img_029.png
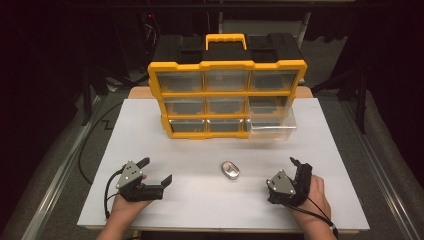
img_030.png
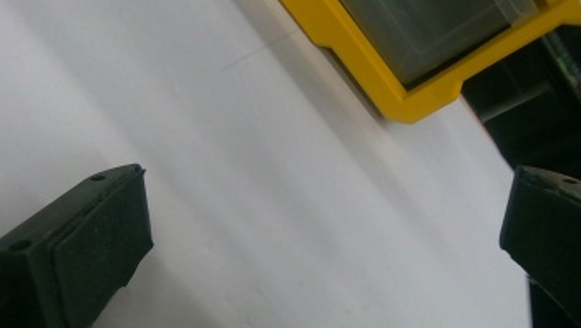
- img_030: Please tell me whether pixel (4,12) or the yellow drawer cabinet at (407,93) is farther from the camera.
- The yellow drawer cabinet at (407,93)
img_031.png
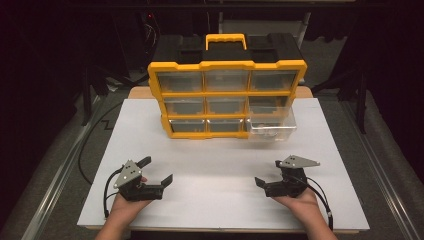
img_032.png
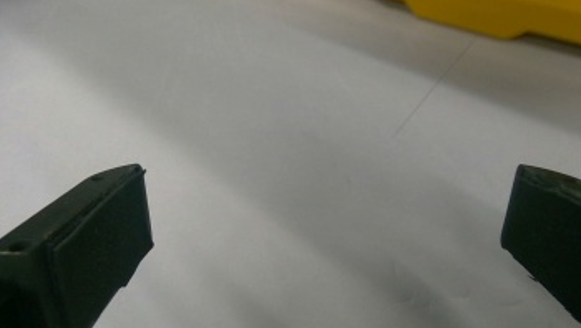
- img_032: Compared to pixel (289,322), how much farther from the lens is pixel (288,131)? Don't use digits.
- Fifty millimetres
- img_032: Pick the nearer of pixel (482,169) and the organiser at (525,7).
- Pixel (482,169)
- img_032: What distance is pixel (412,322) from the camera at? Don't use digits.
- One hundred nine millimetres
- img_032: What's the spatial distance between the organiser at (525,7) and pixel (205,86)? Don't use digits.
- One hundred fifty-nine millimetres
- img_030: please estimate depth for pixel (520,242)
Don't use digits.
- Eighty-five millimetres
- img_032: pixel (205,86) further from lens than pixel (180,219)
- Yes
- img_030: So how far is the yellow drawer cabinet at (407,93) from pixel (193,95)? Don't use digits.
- One hundred forty millimetres
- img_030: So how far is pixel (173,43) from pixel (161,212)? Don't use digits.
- Seventy-four millimetres
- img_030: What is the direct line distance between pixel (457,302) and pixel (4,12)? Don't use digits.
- Two hundred fifty-one millimetres
